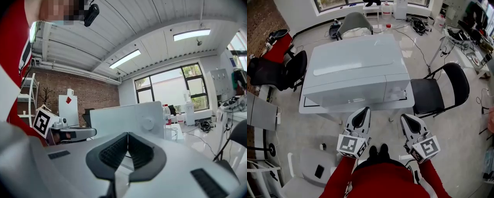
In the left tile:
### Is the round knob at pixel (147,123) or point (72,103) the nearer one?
The round knob at pixel (147,123) is closer to the camera.

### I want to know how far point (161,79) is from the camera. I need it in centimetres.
It's roughly 287.3 centimetres from the lens.

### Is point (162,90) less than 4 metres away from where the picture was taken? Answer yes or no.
yes

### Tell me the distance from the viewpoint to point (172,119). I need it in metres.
The camera is 2.131 metres from point (172,119).

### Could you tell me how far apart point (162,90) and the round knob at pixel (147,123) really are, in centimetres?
Looks like 322.1 centimetres.

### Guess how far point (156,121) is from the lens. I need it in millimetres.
Close to 192 millimetres.

